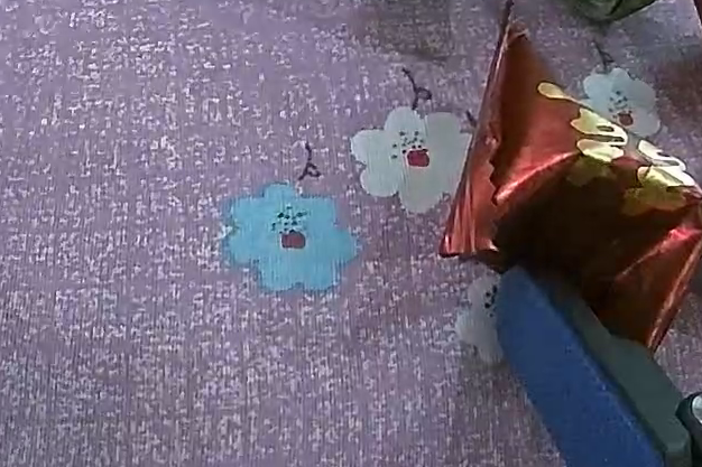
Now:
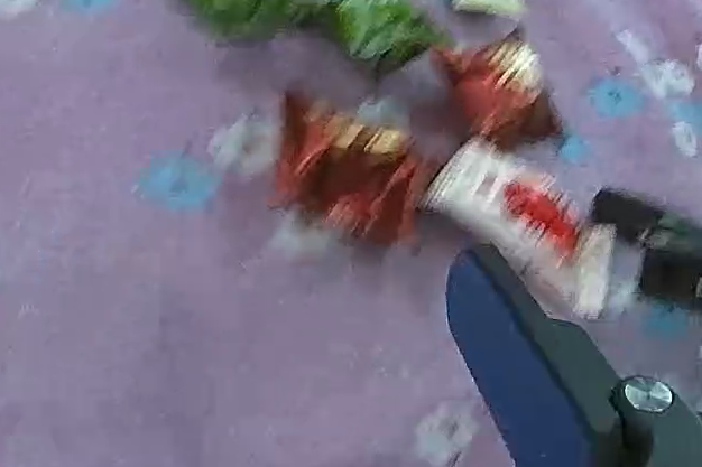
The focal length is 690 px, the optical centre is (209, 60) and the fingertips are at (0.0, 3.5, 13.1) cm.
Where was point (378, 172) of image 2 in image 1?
[648, 222]
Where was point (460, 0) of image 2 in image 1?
out of view
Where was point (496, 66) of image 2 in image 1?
out of view
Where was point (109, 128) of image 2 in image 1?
[177, 122]
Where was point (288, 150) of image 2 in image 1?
[485, 167]
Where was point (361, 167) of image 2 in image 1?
[618, 209]
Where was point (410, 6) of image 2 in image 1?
out of view
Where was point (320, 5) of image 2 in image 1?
out of view
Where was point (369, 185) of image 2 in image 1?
[627, 241]
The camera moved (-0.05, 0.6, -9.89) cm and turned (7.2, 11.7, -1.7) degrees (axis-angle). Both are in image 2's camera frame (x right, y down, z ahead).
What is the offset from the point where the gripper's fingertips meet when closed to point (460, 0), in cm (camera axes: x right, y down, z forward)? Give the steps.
Same point in image 1: out of view, so can't triangulate
Depth by eye ≈ 29.1 cm
Right of the camera ≈ 11.1 cm
Down from the camera ≈ -2.7 cm
Offset = (right, down, depth) - fingertips = (11.1, -2.7, 29.1) - (0.0, 3.5, 13.1) = (11.1, -6.2, 16.0) cm
Between the fingers? no
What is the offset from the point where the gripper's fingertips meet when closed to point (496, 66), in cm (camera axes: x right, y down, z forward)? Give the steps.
Same point in image 1: out of view, so can't triangulate
Depth by eye ≈ 23.9 cm
Right of the camera ≈ 10.6 cm
Down from the camera ≈ 0.2 cm
Offset = (right, down, depth) - fingertips = (10.6, 0.2, 23.9) - (0.0, 3.5, 13.1) = (10.6, -3.3, 10.8) cm
Between the fingers? no
